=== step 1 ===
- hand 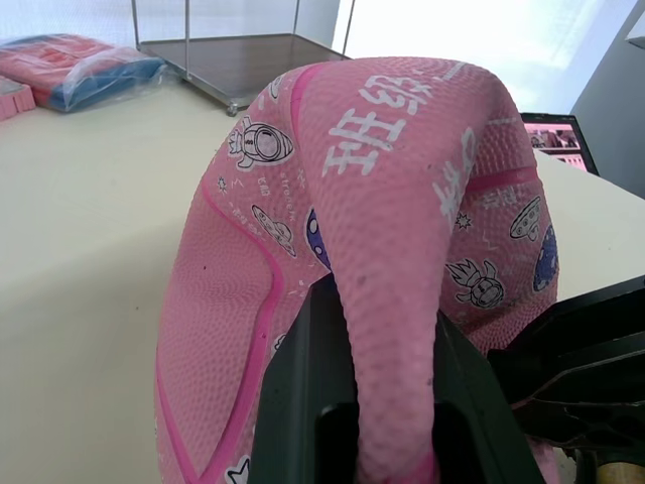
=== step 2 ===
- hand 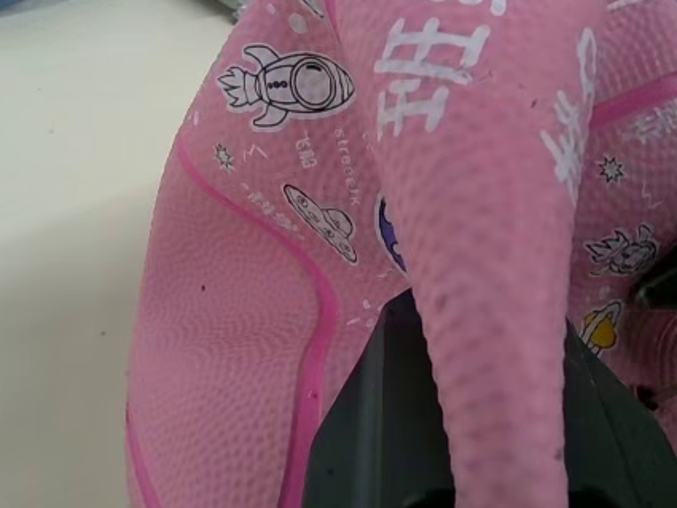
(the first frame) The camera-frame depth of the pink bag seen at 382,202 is 6.1 centimeters.
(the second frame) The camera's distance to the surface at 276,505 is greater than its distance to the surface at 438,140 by 4.2 centimeters.
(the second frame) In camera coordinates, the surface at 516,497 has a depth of 5.5 centimeters.
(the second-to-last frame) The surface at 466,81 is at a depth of 8.3 centimeters.
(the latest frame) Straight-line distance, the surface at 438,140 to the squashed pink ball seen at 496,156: 0.6 centimeters.
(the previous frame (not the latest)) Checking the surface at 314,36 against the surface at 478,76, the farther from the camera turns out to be the surface at 314,36.
